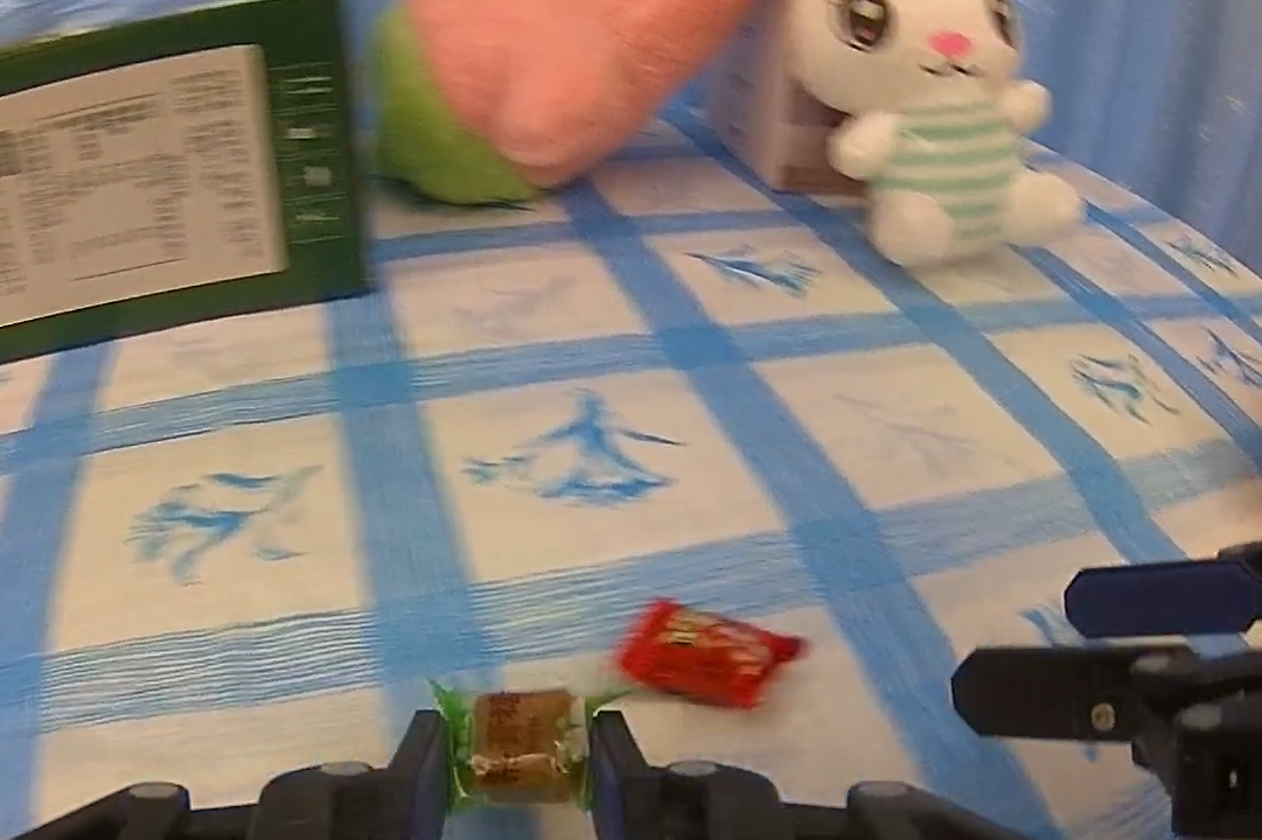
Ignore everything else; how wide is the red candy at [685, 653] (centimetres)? roughly 2.1 centimeters
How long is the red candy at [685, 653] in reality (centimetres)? I'd put the red candy at [685, 653] at 3.6 centimeters.
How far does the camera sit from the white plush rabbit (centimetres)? 31.3 centimeters.
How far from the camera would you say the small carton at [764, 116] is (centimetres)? Close to 43.2 centimeters.
